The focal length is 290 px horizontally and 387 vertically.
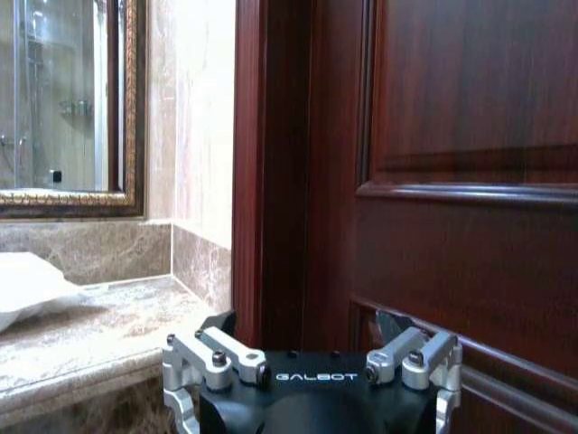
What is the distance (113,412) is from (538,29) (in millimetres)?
685

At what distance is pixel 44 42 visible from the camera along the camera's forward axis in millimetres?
2043

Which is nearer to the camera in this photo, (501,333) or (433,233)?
(501,333)

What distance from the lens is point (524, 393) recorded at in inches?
12.17

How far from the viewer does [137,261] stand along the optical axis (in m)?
0.80

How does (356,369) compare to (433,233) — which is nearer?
(356,369)

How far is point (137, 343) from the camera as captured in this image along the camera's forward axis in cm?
50.2

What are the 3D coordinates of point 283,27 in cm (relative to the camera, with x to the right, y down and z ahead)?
(-1.3, -25.1, 51.0)

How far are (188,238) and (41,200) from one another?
12.58 inches

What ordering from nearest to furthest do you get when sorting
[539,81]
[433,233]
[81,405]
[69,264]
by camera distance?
[539,81] → [433,233] → [81,405] → [69,264]

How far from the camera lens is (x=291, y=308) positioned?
0.56 m

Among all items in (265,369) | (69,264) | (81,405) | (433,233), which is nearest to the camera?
(265,369)

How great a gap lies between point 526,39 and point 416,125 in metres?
0.13

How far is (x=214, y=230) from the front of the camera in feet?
2.14

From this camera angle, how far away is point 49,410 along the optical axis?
405mm

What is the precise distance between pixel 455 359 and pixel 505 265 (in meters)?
0.23

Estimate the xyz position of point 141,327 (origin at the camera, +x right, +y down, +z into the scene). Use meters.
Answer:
(-0.282, 0.153, 0.551)

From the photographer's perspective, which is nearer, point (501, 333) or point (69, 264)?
point (501, 333)

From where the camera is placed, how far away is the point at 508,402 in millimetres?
318

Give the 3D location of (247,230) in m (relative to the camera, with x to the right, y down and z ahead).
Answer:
(-0.076, 0.013, 0.521)

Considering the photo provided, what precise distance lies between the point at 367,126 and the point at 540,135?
0.714 feet

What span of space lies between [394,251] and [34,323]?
643mm

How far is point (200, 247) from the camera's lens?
2.246 ft
